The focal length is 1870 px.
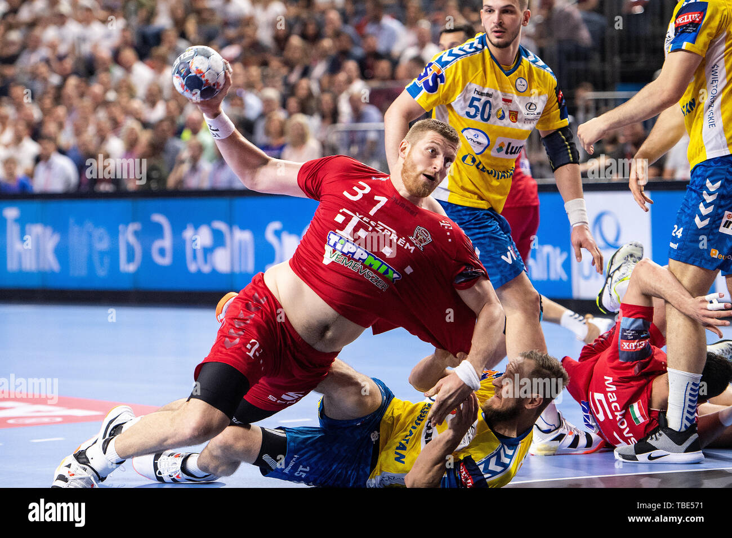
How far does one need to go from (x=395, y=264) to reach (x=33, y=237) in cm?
2017

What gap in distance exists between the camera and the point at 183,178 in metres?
27.0

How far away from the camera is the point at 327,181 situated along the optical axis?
8687 millimetres

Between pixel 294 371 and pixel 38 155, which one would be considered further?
pixel 38 155

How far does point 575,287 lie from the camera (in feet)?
69.3

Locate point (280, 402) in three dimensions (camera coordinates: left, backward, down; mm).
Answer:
(396, -8687, 619)

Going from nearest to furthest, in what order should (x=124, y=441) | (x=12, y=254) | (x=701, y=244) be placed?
(x=124, y=441), (x=701, y=244), (x=12, y=254)

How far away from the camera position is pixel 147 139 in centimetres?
2816

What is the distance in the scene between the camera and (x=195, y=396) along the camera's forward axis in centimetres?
787

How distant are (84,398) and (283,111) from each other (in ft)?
46.1

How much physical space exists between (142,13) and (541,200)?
47.1 ft

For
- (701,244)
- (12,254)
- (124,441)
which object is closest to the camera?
(124,441)

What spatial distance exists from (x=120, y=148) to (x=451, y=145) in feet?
69.5

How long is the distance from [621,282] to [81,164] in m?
17.8

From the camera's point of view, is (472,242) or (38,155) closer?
(472,242)

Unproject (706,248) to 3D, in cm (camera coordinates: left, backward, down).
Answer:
(-173, -952, -10)

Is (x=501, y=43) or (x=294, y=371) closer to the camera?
(x=294, y=371)

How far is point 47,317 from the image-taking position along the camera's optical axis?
79.2ft

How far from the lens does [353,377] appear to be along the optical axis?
8680 mm

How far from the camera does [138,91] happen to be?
104 ft

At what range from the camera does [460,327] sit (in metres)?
8.61

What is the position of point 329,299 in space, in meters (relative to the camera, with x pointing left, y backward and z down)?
(0.16, -8.23, 0.13)
